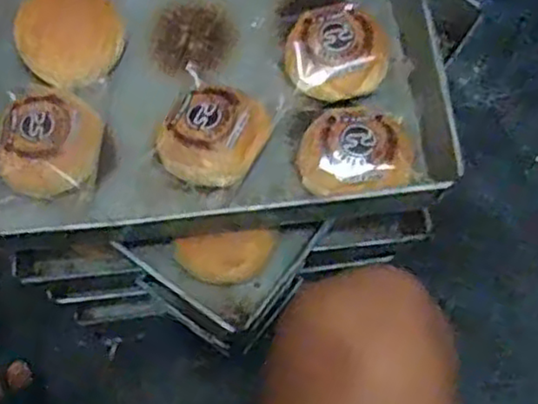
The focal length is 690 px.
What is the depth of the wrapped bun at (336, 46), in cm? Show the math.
Opposite edges: (282, 54), (390, 54)
True size ≈ 9.8 cm
Size in pixels = 390 - 282 = 108 px
Distance from the camera = focal length · true size / size in pixels = 690 · 9.8 / 108 = 62.6 cm
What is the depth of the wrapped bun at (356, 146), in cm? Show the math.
Opposite edges: (295, 157), (416, 157)
True size ≈ 10.3 cm
Size in pixels = 416 - 295 = 121 px
Distance from the camera = focal length · true size / size in pixels = 690 · 10.3 / 121 = 58.7 cm
